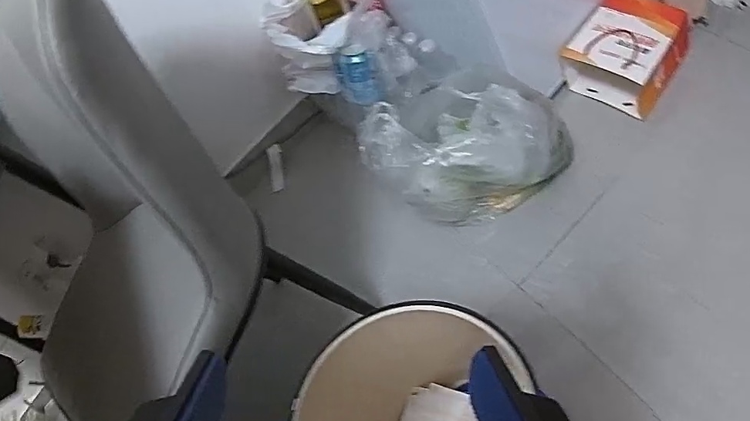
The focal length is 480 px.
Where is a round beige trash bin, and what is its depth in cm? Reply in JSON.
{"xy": [354, 390], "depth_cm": 49.5}
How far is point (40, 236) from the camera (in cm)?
112.4
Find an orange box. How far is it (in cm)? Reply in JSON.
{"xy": [620, 59], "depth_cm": 78.6}
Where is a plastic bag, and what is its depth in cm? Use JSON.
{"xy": [470, 146], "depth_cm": 77.5}
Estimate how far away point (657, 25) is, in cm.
77.3
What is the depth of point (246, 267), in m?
0.593
